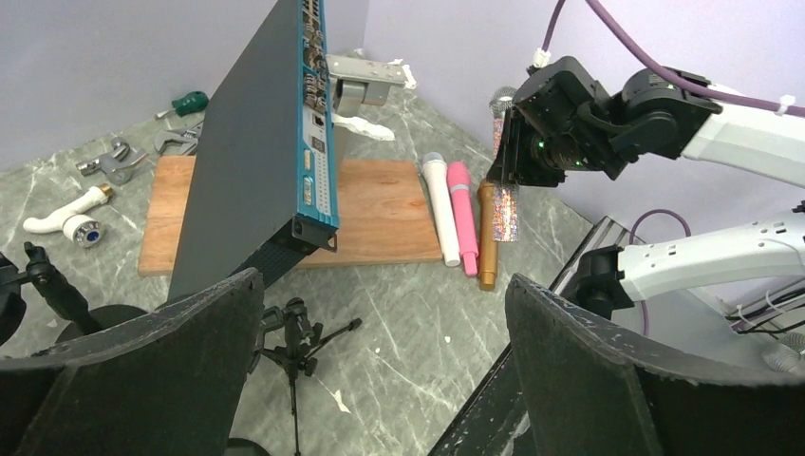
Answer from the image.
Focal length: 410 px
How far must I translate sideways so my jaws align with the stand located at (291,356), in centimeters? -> From here, 11.6 cm to the left.
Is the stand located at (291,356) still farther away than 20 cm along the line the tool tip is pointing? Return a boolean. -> False
